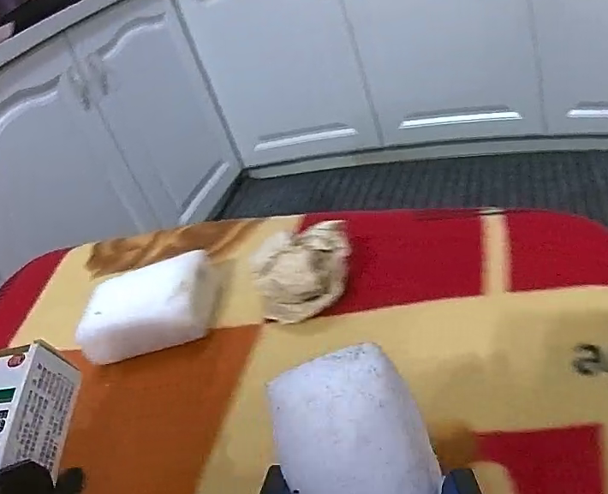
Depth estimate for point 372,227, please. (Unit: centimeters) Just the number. 34.8
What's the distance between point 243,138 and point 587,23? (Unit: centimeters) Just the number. 104.1
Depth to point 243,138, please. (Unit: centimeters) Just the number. 162.8
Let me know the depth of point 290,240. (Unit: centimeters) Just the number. 29.1
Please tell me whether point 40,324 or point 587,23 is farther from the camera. point 587,23
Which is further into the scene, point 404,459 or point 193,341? point 193,341
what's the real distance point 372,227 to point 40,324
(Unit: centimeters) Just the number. 28.6
